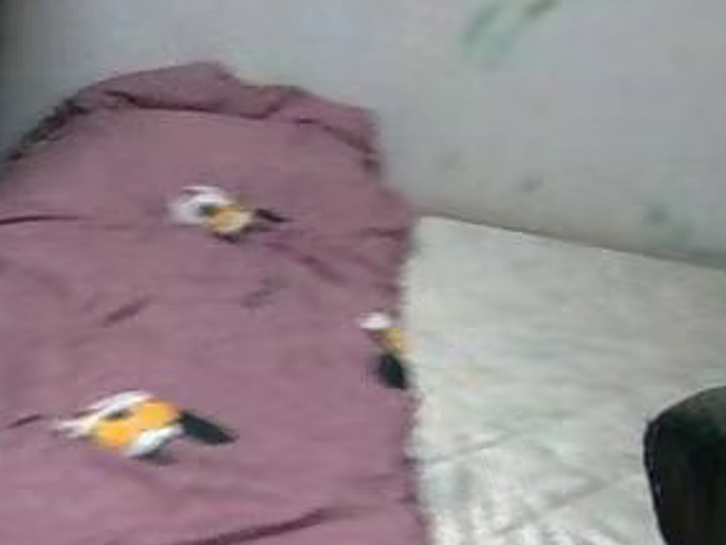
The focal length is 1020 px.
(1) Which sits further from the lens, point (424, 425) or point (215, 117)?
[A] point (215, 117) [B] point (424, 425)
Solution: A
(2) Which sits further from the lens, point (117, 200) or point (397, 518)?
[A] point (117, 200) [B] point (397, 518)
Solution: A
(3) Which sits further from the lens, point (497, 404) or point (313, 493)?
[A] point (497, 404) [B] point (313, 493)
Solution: A
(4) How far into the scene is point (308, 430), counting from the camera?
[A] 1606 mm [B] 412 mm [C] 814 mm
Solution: C
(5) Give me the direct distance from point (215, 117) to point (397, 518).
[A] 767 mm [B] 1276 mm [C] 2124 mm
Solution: A
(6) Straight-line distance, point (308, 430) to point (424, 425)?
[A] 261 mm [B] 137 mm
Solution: B
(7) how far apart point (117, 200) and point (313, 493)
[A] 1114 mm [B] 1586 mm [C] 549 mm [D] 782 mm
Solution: C
